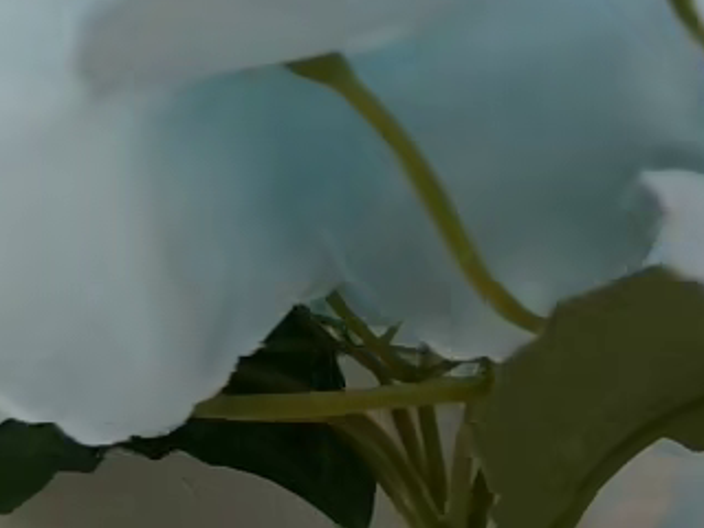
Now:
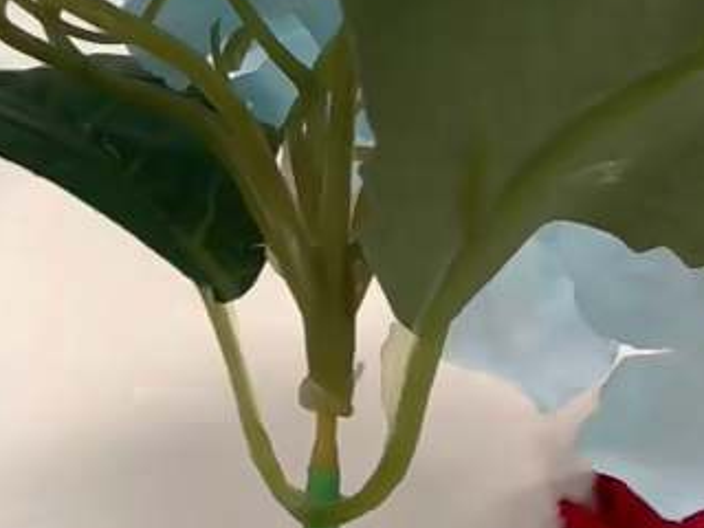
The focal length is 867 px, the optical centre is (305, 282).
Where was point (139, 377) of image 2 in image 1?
out of view
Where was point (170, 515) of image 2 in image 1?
out of view
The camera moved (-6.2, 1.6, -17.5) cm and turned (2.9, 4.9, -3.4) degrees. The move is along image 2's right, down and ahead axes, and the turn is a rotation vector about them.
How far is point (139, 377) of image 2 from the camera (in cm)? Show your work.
Match in image 1: out of view, so can't triangulate
Estimated depth ≈ 29.6 cm
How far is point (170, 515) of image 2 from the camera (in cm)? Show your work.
Match in image 1: out of view, so can't triangulate
Estimated depth ≈ 28.9 cm
